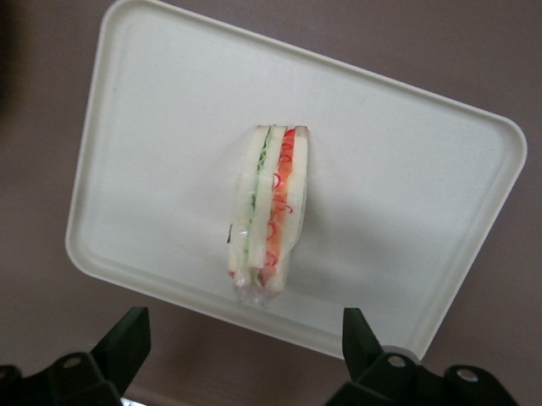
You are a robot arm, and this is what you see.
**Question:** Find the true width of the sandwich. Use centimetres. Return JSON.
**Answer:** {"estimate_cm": 5.0}

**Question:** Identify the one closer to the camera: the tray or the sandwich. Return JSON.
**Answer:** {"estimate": "sandwich"}

